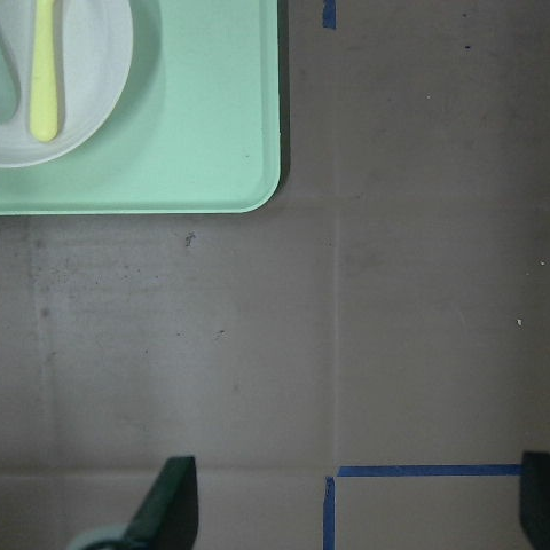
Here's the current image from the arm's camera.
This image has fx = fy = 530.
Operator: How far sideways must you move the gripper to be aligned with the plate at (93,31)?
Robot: left 0.186 m
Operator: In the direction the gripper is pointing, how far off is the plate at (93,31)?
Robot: about 0.269 m
